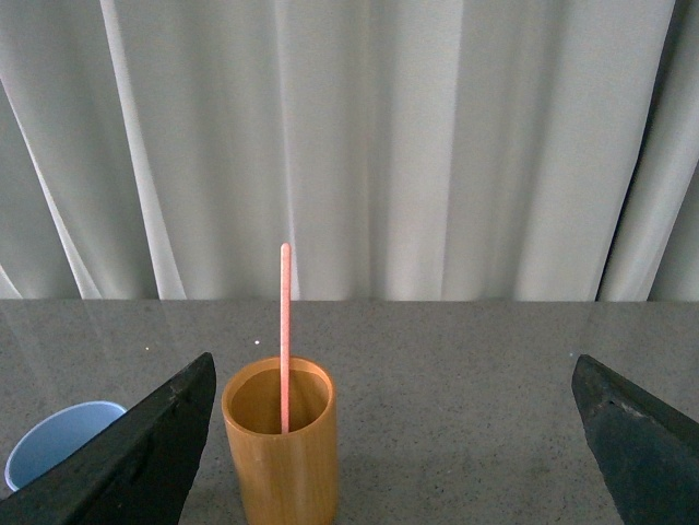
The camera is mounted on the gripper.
Next target the blue cup: what gripper-frame move gets the fingertips there in cm? -> left: 22.2 cm, then down: 20.1 cm, then forward: 14.8 cm
what is distance of the pink chopstick to the camera
Measure in cm. -> 33.2 cm
side-to-side offset of the pink chopstick from fingertips
Measure in cm. -> left: 5.8 cm
